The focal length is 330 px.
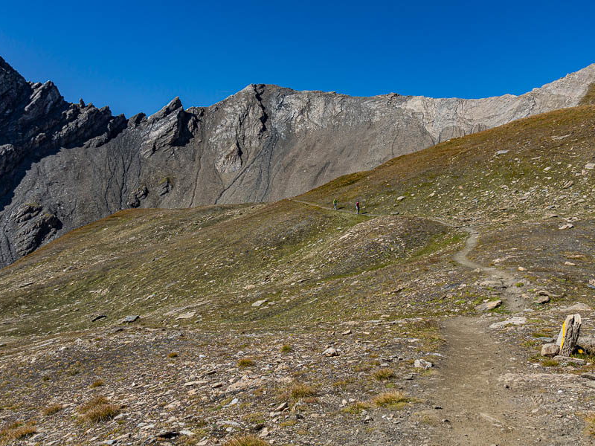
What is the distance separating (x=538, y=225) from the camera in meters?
31.4

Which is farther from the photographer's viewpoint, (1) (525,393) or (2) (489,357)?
(2) (489,357)

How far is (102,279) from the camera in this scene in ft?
159

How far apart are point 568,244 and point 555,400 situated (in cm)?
2173

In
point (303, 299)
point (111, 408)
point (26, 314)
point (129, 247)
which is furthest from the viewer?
point (129, 247)

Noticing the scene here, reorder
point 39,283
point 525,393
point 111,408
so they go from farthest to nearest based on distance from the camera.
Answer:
point 39,283
point 111,408
point 525,393

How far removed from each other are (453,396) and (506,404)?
1.26 metres

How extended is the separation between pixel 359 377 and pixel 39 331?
3966 centimetres

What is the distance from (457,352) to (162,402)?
433 inches

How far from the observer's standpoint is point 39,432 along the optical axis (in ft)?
34.9

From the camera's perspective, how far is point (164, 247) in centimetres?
5686

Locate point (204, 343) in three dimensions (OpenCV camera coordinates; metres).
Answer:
(-5.28, 6.88, 18.81)

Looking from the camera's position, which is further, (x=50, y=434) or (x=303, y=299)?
(x=303, y=299)

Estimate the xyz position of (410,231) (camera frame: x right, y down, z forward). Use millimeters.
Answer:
(12164, 946, 36351)

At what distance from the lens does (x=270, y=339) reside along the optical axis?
17.9 metres

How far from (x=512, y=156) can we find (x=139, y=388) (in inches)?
2422

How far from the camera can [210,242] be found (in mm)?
50865

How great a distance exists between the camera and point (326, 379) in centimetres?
1139

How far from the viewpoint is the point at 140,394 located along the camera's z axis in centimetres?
1252

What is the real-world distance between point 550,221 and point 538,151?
27677 millimetres

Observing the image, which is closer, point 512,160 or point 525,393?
point 525,393

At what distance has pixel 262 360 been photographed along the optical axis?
14410mm

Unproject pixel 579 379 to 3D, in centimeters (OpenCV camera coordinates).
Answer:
(778, 433, 945)
